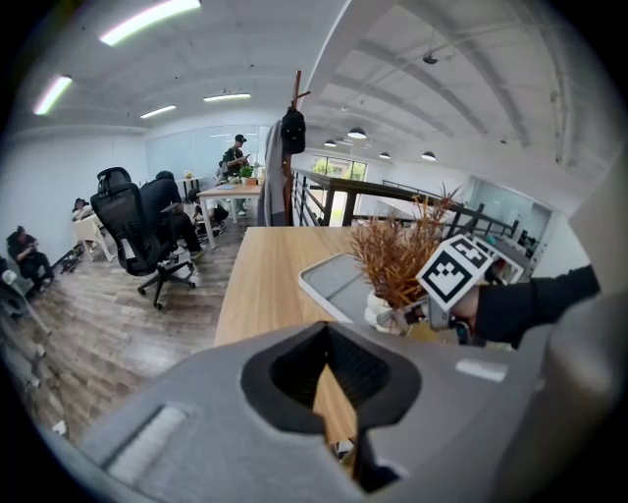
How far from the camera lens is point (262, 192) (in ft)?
2.929

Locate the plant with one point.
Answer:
(396, 255)

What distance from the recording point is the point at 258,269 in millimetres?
430

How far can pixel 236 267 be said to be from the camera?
423 mm

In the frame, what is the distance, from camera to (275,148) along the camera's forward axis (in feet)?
2.577

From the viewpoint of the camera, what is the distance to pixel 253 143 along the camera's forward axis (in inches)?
141.70

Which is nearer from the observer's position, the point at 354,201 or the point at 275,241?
the point at 275,241

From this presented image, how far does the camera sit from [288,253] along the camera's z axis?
20.49 inches

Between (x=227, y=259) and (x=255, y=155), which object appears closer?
(x=227, y=259)

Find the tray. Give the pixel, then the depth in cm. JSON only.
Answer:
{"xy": [340, 283], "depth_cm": 40.3}

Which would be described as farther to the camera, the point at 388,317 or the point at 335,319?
the point at 335,319

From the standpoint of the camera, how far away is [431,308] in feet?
0.600

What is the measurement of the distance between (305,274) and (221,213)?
234.8cm

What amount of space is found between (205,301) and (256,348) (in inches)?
56.28

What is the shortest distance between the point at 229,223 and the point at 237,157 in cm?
133.9

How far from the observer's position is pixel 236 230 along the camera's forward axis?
86.89 inches

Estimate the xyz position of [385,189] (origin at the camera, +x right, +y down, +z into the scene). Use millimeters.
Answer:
(431, -403, 910)

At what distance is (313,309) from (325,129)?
6255 mm

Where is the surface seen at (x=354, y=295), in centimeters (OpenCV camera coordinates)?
(8.9, 12.2, 37.3)
